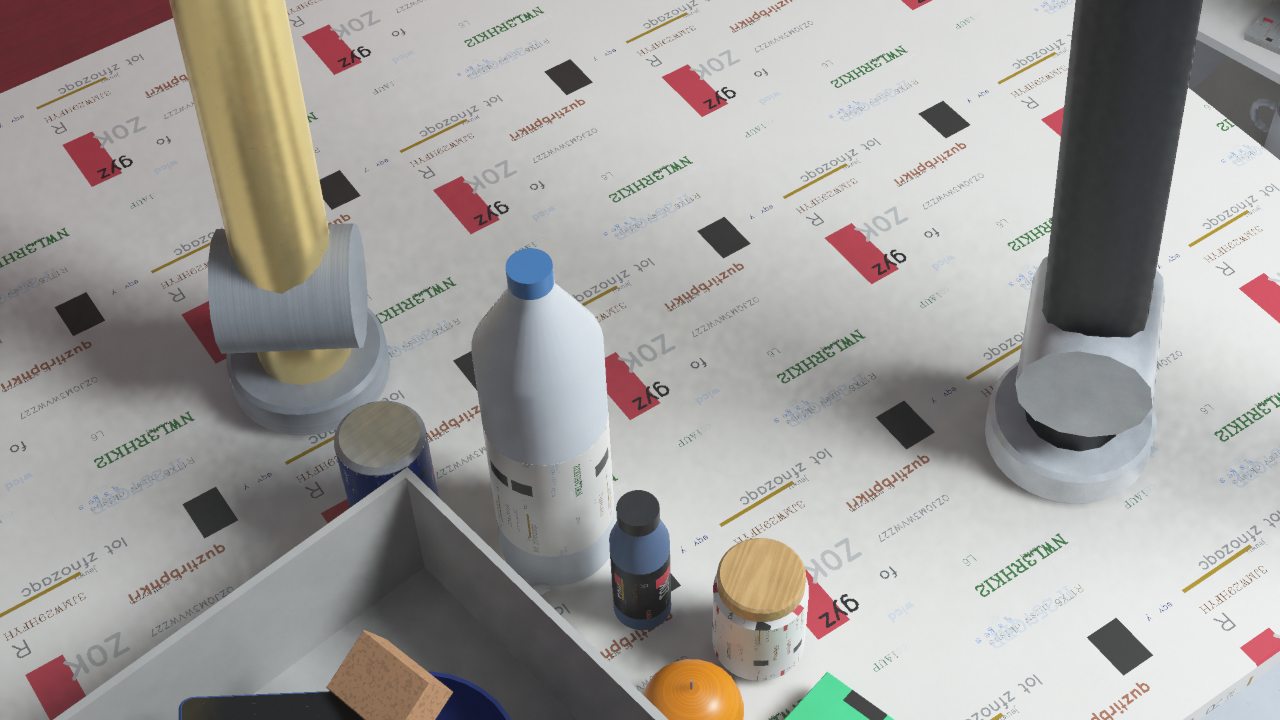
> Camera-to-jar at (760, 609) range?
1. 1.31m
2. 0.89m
1. 1.31m
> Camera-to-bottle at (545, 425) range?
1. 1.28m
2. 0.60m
1. 1.28m
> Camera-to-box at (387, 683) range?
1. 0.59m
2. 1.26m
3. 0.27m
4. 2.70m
2. 1.26m
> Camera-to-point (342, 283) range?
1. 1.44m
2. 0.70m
1. 1.44m
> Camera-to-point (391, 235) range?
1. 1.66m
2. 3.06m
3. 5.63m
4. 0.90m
1. 1.66m
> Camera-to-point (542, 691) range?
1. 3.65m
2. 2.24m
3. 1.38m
3. 1.38m
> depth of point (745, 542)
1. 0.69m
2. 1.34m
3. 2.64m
2. 1.34m
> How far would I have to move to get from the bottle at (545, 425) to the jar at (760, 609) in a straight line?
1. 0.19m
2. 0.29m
1. 0.19m
